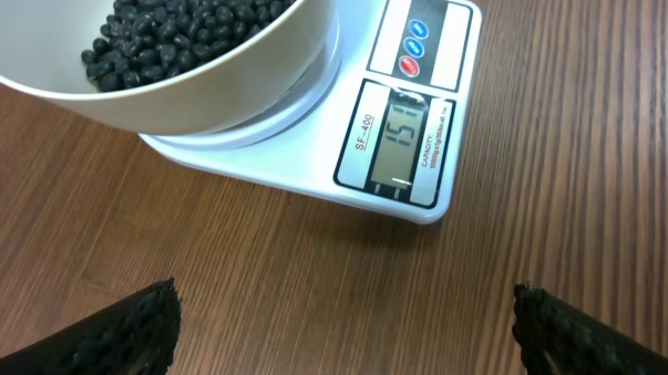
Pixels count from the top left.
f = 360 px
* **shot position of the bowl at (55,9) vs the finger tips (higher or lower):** higher
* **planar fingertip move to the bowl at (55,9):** left 16.0 cm and up 6.9 cm
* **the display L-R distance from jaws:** right 2.3 cm
